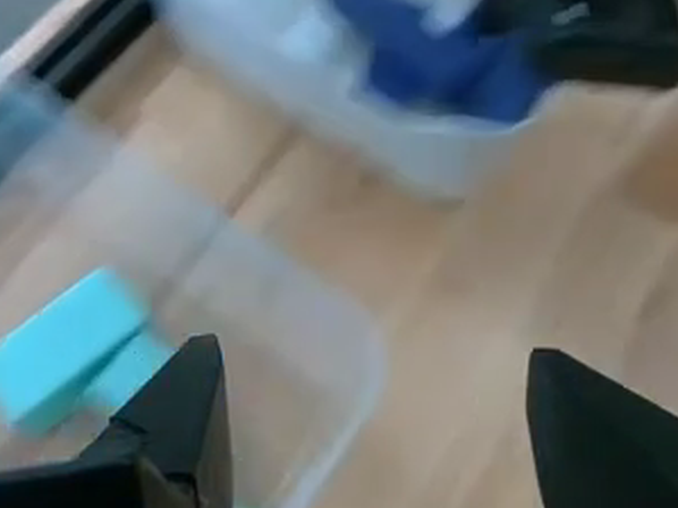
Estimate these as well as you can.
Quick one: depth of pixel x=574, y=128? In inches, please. roughly 14.4 in
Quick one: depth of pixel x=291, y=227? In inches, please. roughly 13.2 in
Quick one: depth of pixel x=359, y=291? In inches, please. roughly 12.8 in
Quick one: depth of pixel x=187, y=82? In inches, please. roughly 14.1 in
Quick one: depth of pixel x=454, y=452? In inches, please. roughly 11.9 in
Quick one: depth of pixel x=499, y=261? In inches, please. roughly 13.2 in
